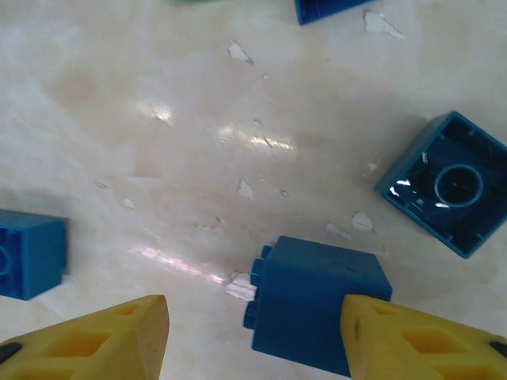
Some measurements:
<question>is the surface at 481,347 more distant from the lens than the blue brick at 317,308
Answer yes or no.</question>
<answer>no</answer>
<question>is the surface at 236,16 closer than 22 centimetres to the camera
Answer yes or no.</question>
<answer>yes</answer>
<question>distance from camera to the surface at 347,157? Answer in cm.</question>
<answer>Estimated at 11.8 centimetres.</answer>
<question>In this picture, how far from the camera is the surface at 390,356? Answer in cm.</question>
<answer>Approximately 6.3 centimetres.</answer>
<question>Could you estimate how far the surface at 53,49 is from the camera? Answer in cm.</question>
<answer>The camera is 14.1 centimetres from the surface at 53,49.</answer>
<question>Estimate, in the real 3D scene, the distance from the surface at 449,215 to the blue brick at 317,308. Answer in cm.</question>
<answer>Approximately 5.5 centimetres.</answer>
